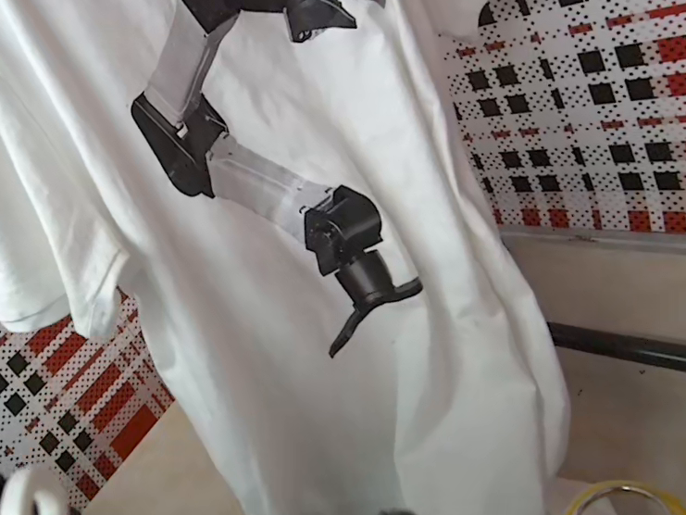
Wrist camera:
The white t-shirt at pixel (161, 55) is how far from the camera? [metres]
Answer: 0.380 metres or so.
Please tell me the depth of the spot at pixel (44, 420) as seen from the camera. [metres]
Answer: Looks like 0.718 metres.
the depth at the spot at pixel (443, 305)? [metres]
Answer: 0.498 metres or so.
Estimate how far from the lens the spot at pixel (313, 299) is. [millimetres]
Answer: The camera is 484 millimetres from the spot at pixel (313, 299).
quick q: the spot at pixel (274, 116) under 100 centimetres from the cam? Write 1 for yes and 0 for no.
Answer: 1
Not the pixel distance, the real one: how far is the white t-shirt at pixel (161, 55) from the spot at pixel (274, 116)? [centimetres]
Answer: Approximately 9.2 centimetres.
